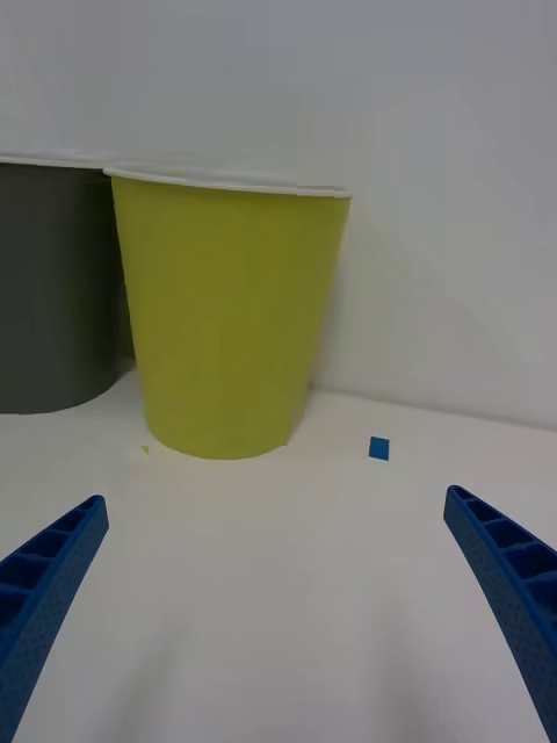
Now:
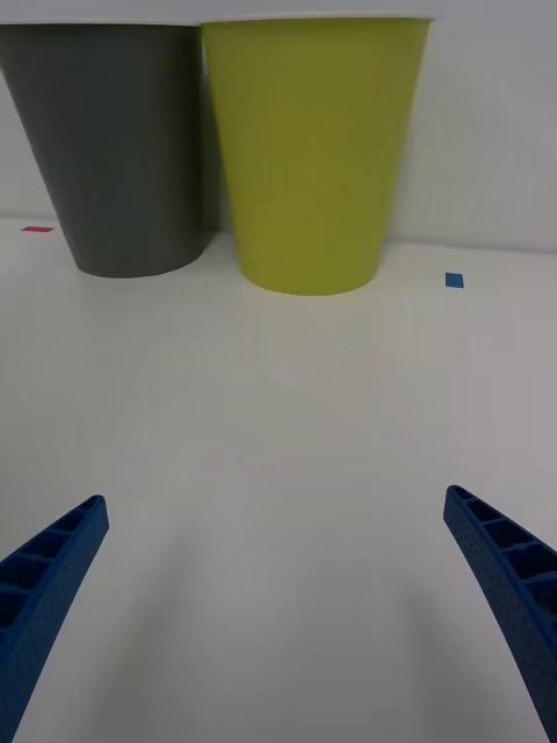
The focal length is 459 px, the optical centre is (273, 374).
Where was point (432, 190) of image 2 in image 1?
[364, 343]
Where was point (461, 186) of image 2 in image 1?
[393, 342]
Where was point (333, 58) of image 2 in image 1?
[240, 229]
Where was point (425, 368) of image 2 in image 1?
[327, 579]
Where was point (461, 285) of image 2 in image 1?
[386, 453]
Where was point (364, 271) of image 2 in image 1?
[281, 432]
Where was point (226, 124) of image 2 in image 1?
[131, 272]
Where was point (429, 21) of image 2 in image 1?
[349, 199]
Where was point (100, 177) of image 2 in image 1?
out of view
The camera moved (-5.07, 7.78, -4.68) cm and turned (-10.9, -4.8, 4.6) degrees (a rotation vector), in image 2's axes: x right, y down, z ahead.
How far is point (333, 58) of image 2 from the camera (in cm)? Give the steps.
Same point in image 1: (240, 229)
Lens distortion: too large to triangulate
Depth by eye ≈ 32.4 cm
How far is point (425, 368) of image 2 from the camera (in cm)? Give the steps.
Same point in image 1: (327, 579)
Lens distortion: small
With the camera's turn undone = (327, 579) rotated by (10.9, 4.8, -4.6) degrees = (374, 477)
Disparity in y = 477 - 368 = 109 px
Pixels from centre = 477 - 374 = 103 px
Depth = (focal length * move down - pixels from centre * move ahead) / disparity = (459 * 7.78 - 103 * (-4.68)) / 109 = (3571.02 - (-482.04)) / 109 = 4053.06 / 109 = 37.2 cm
